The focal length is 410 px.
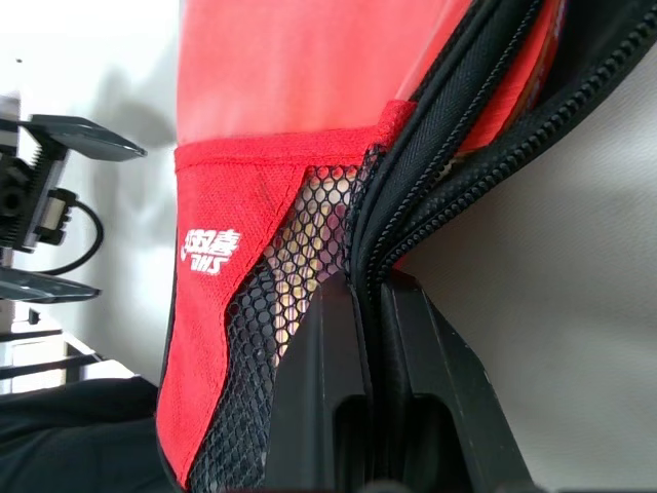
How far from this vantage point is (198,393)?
13.2cm

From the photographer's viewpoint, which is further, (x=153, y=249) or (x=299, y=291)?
(x=153, y=249)

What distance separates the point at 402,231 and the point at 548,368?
5.8 centimetres

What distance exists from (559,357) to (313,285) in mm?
64

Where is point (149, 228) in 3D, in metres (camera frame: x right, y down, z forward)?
(-0.122, -0.013, 0.284)

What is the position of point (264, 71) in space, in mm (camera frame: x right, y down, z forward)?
(-20, -58, 133)

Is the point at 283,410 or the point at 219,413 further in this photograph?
the point at 219,413

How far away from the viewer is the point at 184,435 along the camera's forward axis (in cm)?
13.5

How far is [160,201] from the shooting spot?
0.271 meters

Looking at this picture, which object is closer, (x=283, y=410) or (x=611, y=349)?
(x=283, y=410)

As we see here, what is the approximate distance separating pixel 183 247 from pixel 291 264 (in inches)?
2.25

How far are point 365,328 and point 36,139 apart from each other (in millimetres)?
249

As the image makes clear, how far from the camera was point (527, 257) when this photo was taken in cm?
10.3

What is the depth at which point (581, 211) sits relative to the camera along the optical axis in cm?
9.6

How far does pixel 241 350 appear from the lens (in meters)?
0.117

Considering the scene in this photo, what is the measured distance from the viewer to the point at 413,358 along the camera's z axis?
6.5 centimetres

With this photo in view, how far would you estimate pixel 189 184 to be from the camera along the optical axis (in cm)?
14.7
